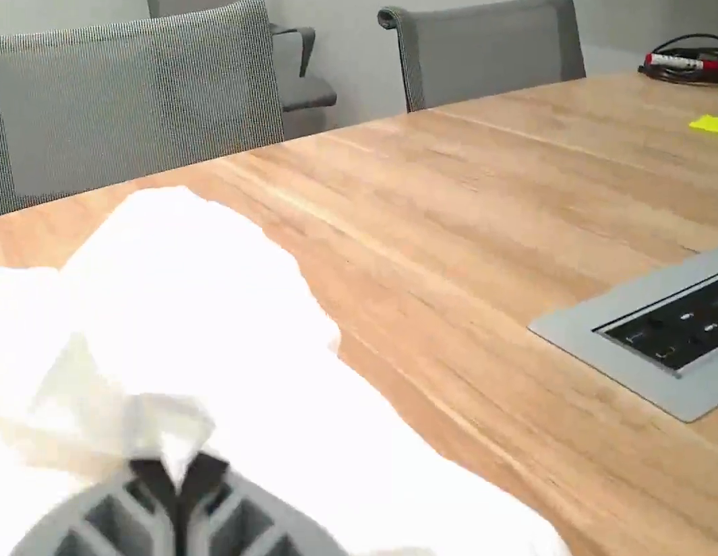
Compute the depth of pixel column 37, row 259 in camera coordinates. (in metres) Looks like 0.545 m.
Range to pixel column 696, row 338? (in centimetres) Somewhere near 44.9 cm.
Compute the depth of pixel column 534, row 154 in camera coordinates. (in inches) Maybe 31.7 in.
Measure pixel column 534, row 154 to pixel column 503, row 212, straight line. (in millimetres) roughly 194 mm
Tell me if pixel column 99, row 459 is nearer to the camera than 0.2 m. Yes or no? yes
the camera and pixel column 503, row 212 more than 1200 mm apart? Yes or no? no
